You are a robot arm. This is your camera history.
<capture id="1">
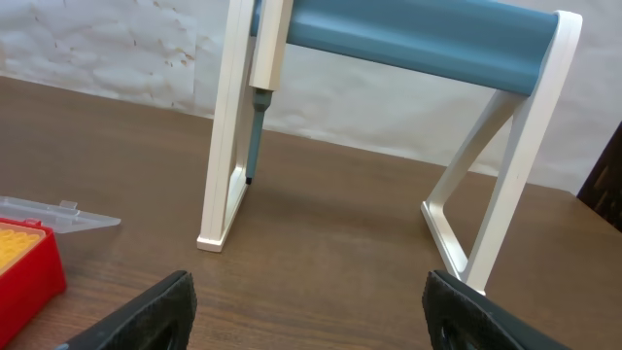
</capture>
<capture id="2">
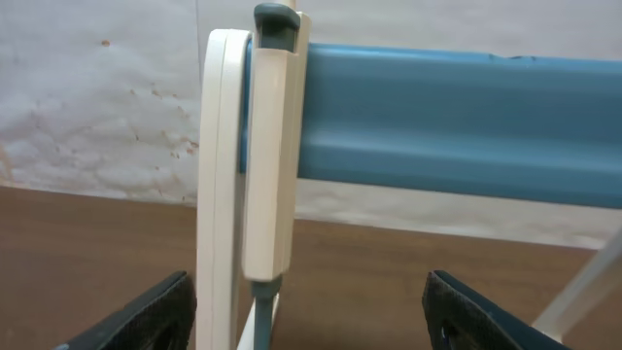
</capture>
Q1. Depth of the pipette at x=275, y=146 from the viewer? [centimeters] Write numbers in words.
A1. fifteen centimetres

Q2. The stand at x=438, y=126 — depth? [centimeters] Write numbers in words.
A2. sixteen centimetres

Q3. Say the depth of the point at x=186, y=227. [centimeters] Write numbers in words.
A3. forty-eight centimetres

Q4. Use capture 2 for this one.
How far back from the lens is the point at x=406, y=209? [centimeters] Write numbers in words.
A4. forty-nine centimetres

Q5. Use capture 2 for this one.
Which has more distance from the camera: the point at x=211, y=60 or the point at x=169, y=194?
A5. the point at x=169, y=194

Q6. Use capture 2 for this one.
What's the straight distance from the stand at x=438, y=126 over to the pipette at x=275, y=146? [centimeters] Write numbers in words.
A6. eight centimetres

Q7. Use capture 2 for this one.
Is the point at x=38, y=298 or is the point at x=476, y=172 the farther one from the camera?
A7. the point at x=38, y=298

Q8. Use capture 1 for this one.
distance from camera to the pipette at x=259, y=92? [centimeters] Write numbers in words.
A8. twenty-six centimetres

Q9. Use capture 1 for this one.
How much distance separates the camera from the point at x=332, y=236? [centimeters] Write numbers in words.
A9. thirty-eight centimetres

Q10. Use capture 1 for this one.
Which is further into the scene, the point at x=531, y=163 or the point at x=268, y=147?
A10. the point at x=268, y=147

